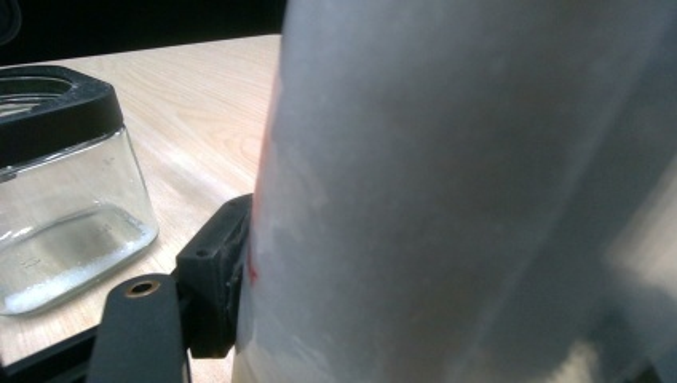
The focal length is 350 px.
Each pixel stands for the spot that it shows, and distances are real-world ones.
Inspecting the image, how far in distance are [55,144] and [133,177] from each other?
0.124 feet

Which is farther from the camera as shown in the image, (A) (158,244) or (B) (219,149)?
(B) (219,149)

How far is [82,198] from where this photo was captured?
143mm

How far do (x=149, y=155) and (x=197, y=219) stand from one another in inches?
3.92

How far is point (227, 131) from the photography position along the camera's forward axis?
30.8 cm

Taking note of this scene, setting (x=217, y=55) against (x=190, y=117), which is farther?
(x=217, y=55)

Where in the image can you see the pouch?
(465, 192)

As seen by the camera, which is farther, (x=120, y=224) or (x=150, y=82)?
(x=150, y=82)

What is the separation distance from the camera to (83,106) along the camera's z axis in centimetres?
12.9

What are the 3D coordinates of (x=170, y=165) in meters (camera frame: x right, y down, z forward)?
(-0.125, -0.019, 0.257)

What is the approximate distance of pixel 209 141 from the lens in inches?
11.48

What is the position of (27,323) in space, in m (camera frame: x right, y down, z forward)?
(-0.131, 0.056, 0.146)

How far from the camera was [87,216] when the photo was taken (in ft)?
0.487

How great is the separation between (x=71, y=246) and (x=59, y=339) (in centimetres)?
3.7

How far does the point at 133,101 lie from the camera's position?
0.360 meters

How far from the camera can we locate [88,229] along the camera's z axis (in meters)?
0.151

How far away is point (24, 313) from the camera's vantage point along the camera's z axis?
0.148 meters

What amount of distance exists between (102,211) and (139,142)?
154 mm
